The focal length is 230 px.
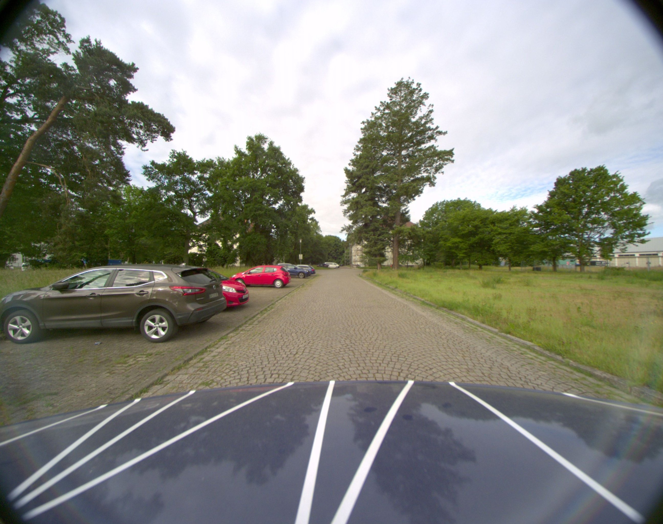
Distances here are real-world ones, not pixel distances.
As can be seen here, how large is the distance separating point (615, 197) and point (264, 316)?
112ft

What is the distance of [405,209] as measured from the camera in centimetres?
3673

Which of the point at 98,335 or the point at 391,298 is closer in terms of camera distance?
the point at 98,335

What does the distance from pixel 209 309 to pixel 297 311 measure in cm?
335

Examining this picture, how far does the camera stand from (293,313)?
795 centimetres

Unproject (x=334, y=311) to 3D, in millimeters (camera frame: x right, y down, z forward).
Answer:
(58, 1605, 7974)

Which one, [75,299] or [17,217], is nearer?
[75,299]

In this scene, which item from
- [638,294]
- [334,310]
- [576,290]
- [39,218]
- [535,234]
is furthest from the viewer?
[535,234]

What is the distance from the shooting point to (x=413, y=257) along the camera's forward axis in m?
35.1

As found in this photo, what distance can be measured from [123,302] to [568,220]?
3939 cm

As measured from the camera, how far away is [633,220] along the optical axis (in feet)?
68.4

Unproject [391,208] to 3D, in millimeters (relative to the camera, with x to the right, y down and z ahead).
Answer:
(8454, -8163, 33684)

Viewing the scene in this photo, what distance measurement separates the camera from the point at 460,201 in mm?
57716

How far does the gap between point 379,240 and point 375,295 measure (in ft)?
83.8

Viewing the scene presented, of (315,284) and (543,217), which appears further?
(543,217)

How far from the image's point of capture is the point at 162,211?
90.7 ft

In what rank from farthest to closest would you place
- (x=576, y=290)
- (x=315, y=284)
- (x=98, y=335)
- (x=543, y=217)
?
(x=543, y=217) → (x=315, y=284) → (x=576, y=290) → (x=98, y=335)

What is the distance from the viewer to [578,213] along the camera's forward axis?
2387cm

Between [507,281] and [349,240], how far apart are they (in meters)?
25.5

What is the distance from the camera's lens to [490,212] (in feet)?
127

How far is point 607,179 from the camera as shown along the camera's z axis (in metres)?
23.1

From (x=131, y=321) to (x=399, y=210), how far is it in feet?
106

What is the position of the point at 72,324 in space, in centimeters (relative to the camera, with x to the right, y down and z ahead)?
(-511, 117, 457)
